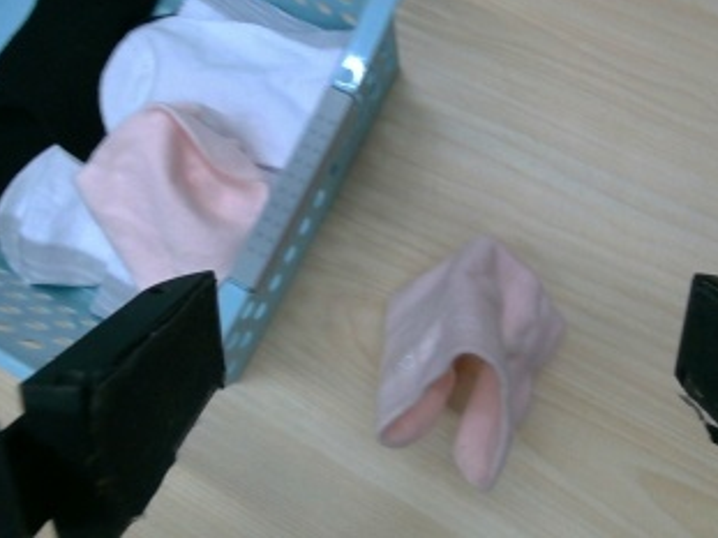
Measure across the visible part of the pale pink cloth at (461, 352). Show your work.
Actual size ≈ 7.7 cm
Endpoints: (386, 317), (532, 385)
Size in the image = √((532 - 386)² + (385 - 317)²) = 161 px
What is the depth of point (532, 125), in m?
0.26
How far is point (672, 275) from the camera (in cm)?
24.2
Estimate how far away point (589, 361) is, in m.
0.24
